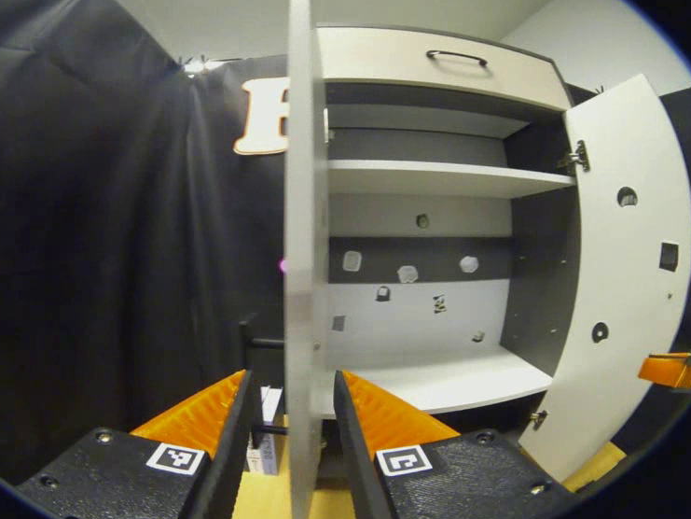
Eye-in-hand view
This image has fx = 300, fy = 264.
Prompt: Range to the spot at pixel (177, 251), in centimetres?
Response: 74.7 centimetres, roughly.

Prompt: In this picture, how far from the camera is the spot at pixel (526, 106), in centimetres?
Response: It's 41.8 centimetres away.

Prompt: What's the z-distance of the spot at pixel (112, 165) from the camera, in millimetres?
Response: It's 440 millimetres away.

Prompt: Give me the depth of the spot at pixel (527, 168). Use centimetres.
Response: 58.4 centimetres from the camera.

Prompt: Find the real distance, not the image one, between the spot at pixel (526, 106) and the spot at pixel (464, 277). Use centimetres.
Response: About 46.3 centimetres, straight-line.

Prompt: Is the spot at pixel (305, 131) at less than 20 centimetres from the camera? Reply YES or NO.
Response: YES

